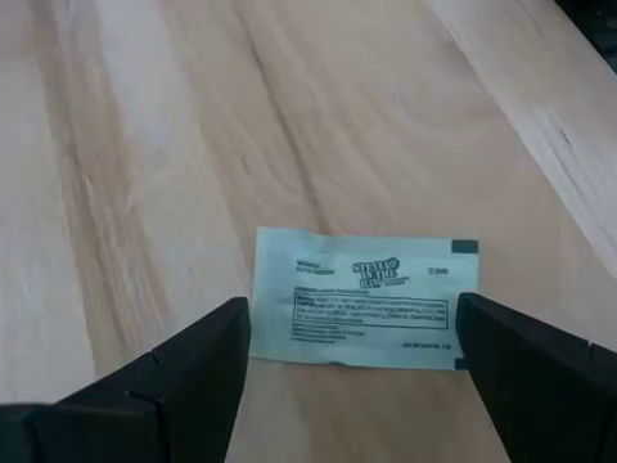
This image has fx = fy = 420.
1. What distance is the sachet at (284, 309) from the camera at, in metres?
The depth is 0.108 m.
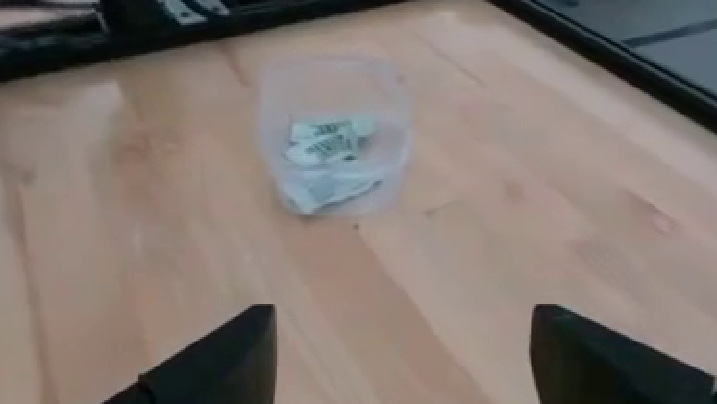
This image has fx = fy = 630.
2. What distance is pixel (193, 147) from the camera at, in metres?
The depth is 0.459 m.
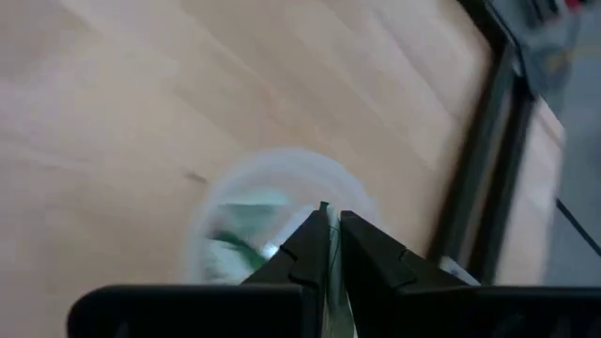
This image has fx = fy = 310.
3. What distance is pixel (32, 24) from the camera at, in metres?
The depth is 0.152 m.
